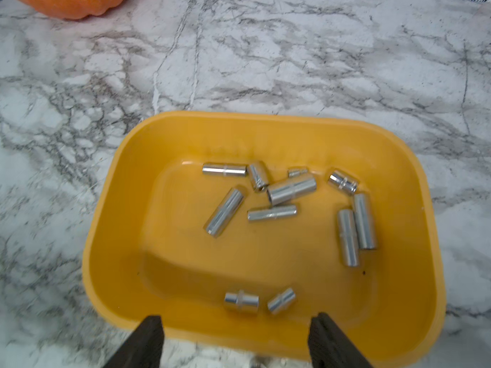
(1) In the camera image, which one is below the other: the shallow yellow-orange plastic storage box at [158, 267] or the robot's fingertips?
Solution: The robot's fingertips
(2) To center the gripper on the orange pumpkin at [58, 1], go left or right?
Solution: Left
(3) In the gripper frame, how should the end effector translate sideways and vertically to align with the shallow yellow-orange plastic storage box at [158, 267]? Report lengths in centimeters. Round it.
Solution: Left 8 centimeters, down 7 centimeters
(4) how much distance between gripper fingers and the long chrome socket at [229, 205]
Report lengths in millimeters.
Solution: About 145 millimeters
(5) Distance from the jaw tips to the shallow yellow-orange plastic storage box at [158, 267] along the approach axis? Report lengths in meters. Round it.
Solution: About 0.11 meters
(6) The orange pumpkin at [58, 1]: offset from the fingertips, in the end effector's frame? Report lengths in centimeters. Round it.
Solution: Left 24 centimeters, up 16 centimeters, forward 33 centimeters
